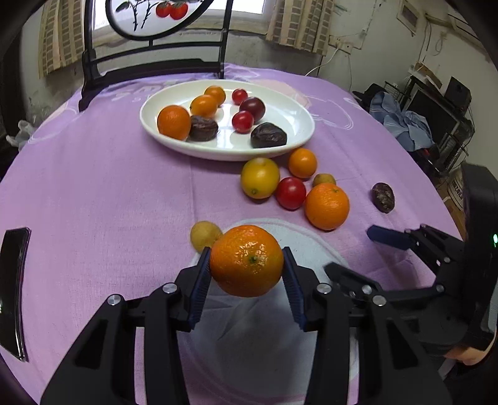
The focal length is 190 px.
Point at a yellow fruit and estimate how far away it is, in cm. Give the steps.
Pixel: (260, 178)
Opposite edges: (260, 157), (260, 199)
Size in the image = 199 - 157 = 42 px
True size ≈ 3.9 cm
Distance from the camera = focal length × true size / size in the image = 190 × 3.9 / 42 = 17.6 cm
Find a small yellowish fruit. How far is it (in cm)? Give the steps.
Pixel: (204, 235)
Opposite edges: (192, 246), (214, 223)
Size in the image = √((214 - 192)² + (246 - 223)²) = 32 px
True size ≈ 2.4 cm
Distance from the camera = focal length × true size / size in the image = 190 × 2.4 / 32 = 14.2 cm
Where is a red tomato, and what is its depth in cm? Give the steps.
Pixel: (291, 193)
Opposite edges: (285, 209), (296, 177)
Size in the image = √((296 - 285)² + (209 - 177)²) = 34 px
True size ≈ 3.3 cm
Distance from the camera = focal length × true size / size in the image = 190 × 3.3 / 34 = 18.4 cm
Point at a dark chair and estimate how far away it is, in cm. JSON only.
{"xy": [149, 65], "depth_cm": 32.6}
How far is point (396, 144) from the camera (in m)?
0.368
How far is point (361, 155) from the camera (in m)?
0.281
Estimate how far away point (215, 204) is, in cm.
17.9
